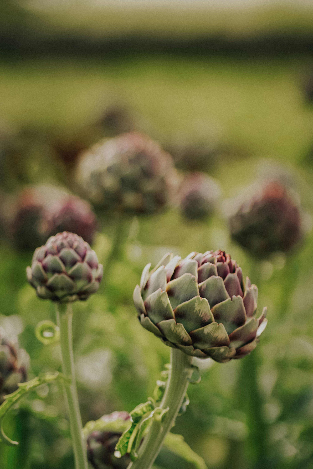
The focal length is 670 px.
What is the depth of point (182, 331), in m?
0.500
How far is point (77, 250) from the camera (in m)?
0.570
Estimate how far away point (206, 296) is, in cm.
50.6
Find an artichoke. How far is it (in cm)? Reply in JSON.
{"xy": [201, 305], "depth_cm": 50.0}
